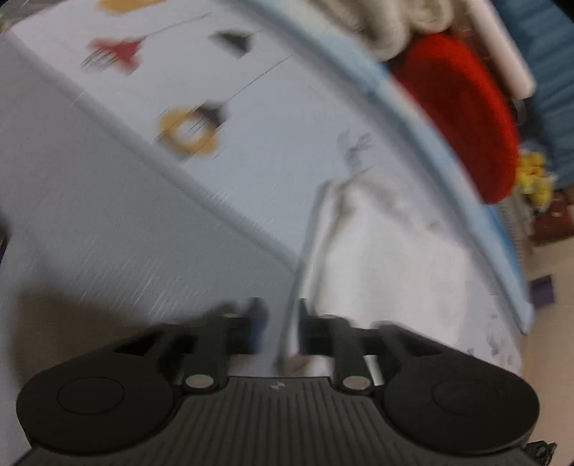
How far from the camera would you say the spot at pixel (291,300) is?
Answer:
0.233 metres
Say whether the spot at pixel (339,376) is located less than 0.13 metres from the camera that shot this. Answer yes or no.
Answer:
yes
distance from camera to the spot at pixel (108,43)?
Answer:
0.195 metres
Distance of the spot at pixel (251,120) from the lens?
Answer:
0.273 metres
